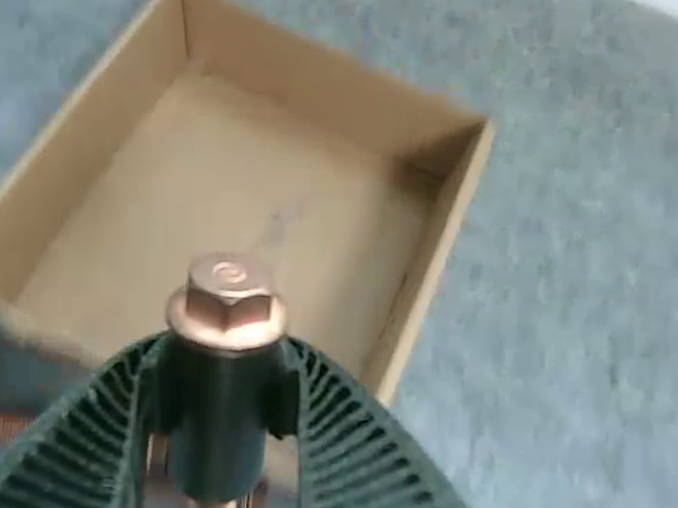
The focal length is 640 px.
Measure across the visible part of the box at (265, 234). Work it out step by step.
Physical size ≈ 15.3 cm
Edge pixels: (41, 133), (427, 308)
Apparent size = √((427 - 41)² + (308 - 133)²) = 424 px
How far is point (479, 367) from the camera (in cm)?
26.9
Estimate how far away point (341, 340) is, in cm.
26.8
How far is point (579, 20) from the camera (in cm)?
35.8
